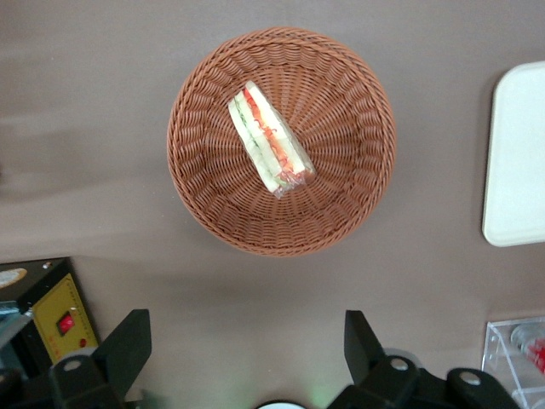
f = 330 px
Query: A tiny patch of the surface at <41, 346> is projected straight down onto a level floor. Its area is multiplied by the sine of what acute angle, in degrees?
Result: 15 degrees.
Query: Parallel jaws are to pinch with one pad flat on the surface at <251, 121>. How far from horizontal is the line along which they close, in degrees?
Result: 38 degrees.
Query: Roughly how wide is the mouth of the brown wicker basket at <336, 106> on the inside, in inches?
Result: 10.7 inches.
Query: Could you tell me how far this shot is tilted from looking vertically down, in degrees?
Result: 20 degrees.
